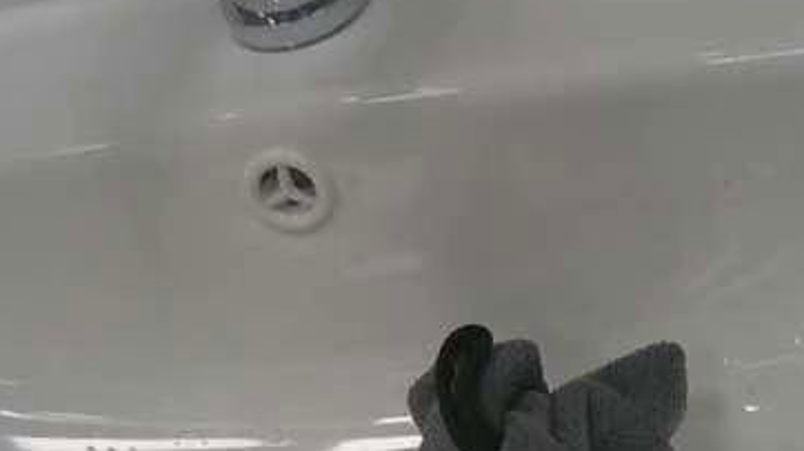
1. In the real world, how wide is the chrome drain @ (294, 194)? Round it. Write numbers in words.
Three centimetres
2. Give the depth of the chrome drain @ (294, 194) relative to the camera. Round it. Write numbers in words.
Twenty-seven centimetres
